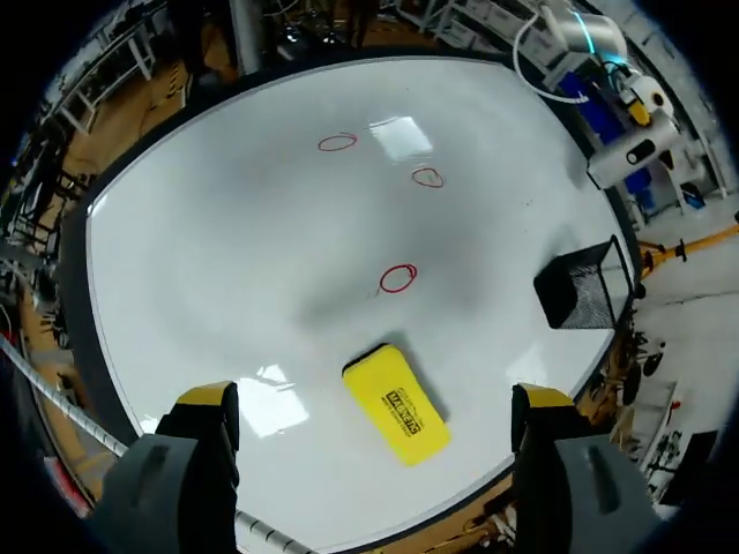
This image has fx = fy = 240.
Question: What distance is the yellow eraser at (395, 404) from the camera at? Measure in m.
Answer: Roughly 0.171 meters.

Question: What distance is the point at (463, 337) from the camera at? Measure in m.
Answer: Roughly 0.216 meters.

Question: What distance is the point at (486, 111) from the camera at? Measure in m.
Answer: Roughly 0.278 meters.

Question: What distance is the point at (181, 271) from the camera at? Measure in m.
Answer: Roughly 0.181 meters.

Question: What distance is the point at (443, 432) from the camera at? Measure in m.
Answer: Roughly 0.173 meters.

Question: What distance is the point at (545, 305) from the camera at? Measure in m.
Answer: Roughly 0.233 meters.

